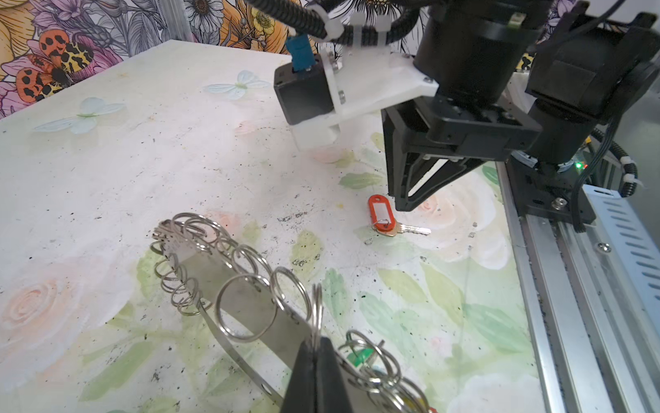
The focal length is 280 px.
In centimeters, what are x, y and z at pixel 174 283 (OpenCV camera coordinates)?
(-13.3, 6.1, 23.2)

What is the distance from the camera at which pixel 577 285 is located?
0.256m

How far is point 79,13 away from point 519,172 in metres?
0.777

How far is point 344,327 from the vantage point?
0.707 feet

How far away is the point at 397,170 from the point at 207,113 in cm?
34.3

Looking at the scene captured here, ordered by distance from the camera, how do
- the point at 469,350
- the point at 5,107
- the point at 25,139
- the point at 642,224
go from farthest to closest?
the point at 5,107 → the point at 25,139 → the point at 642,224 → the point at 469,350

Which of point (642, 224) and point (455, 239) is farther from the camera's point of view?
point (642, 224)

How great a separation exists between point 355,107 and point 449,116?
5.2cm

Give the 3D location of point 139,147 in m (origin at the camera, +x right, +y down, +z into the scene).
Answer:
(-0.257, -0.074, 0.358)

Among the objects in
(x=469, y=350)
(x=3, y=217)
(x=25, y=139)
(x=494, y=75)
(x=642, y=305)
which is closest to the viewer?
(x=494, y=75)

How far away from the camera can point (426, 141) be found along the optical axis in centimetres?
17.7

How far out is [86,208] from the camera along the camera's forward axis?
0.283 m

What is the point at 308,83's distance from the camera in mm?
155

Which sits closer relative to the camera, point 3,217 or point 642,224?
point 3,217

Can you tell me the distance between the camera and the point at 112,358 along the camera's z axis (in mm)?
192

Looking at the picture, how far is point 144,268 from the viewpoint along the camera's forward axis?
0.240m

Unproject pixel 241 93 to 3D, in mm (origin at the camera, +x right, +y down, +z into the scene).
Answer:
(-156, -184, 469)

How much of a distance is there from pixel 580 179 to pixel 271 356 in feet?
1.129

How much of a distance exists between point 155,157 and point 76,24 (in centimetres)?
39.6

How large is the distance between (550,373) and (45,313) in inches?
14.99

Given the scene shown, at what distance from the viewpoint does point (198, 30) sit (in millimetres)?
703

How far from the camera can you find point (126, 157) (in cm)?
34.3
